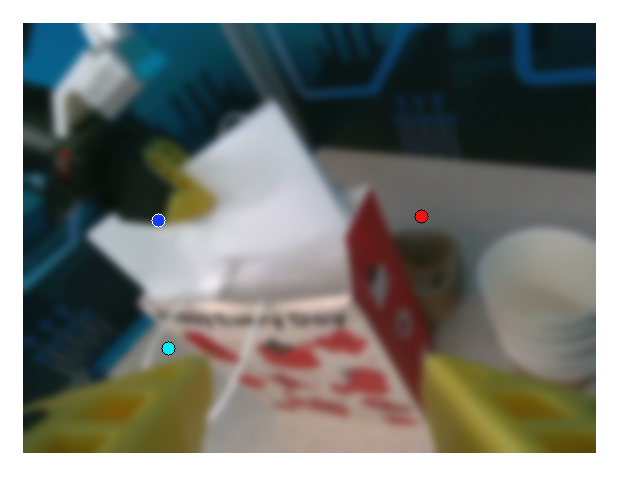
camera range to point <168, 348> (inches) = 26.0
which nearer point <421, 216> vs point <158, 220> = point <158, 220>
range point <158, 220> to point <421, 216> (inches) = 18.1
